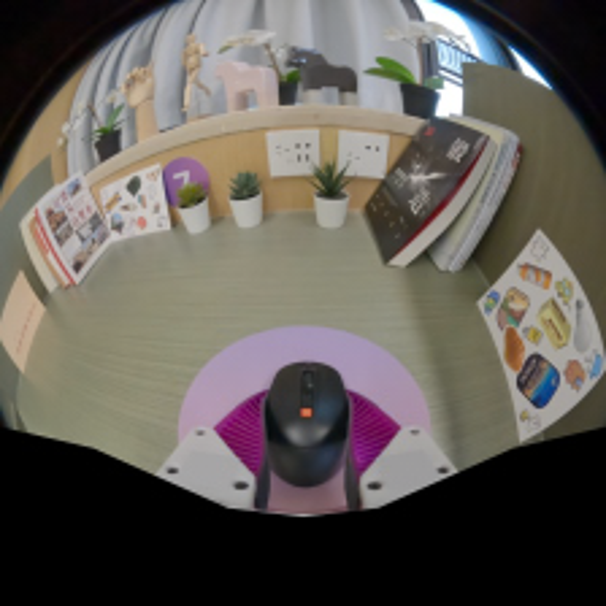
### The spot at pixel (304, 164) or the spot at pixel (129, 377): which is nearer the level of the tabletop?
The spot at pixel (129, 377).

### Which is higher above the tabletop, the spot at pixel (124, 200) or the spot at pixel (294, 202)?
The spot at pixel (124, 200).

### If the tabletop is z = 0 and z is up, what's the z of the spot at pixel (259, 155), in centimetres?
Roughly 12.2 cm.

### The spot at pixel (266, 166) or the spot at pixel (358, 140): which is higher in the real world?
The spot at pixel (358, 140).

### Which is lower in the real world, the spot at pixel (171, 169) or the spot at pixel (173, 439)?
The spot at pixel (173, 439).

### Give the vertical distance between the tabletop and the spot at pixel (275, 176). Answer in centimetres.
Roughly 7.8 cm.

